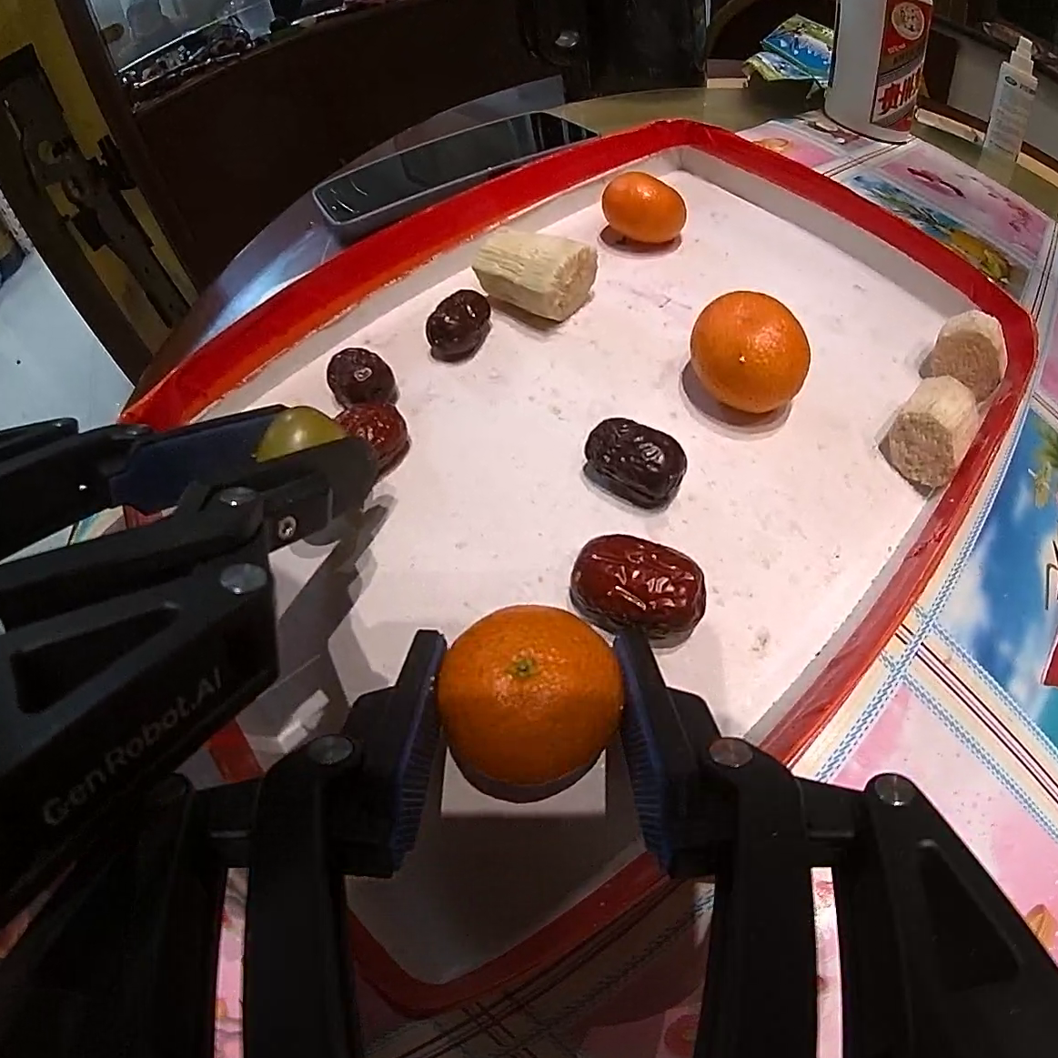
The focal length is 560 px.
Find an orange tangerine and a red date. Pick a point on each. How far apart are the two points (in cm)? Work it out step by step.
Orange tangerine: pixel (530, 692), depth ≈ 9.2 cm
Red date: pixel (639, 586), depth ≈ 12.1 cm
Offset across the image ≈ 2.8 cm
Depth offset = 12.1 - 9.2 = 2.9 cm
Straight-line distance = √(offset across the image² + depth offset²) = √(2.8² + 2.9²) = 4.0 cm
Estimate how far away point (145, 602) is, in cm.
6.2
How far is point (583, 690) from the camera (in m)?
0.093
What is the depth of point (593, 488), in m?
0.154
